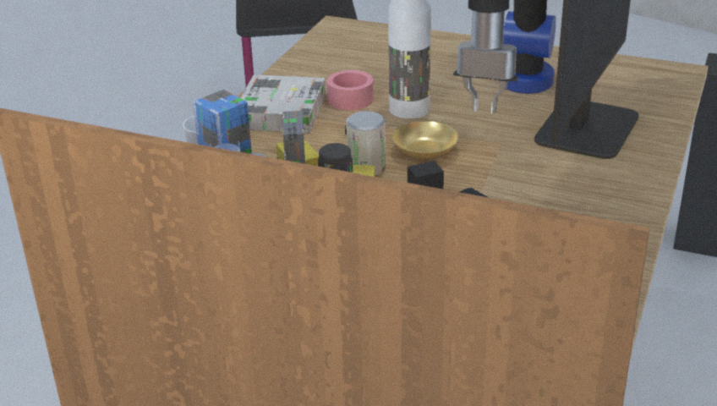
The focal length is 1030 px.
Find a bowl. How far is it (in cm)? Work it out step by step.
Position in the image: (424, 139)
Edge pixels: (392, 139), (457, 139)
Size in the image = 457 − 392 = 65 px
Real size ≈ 13.0 cm
Distance from the camera = focal length × real size ÷ size in the image = 1030 × 13.0 ÷ 65 = 206.0 cm
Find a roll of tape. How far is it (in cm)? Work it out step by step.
Position in the image: (350, 90)
Edge pixels: (327, 90), (373, 90)
Size in the image = 373 − 327 = 46 px
Real size ≈ 9.9 cm
Distance from the camera = focal length × real size ÷ size in the image = 1030 × 9.9 ÷ 46 = 221.7 cm
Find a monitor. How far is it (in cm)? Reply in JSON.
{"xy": [577, 76], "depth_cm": 193.0}
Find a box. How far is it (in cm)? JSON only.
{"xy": [281, 98], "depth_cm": 219.4}
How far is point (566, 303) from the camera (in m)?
1.349
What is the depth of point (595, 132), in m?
2.102
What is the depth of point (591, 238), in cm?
128.4
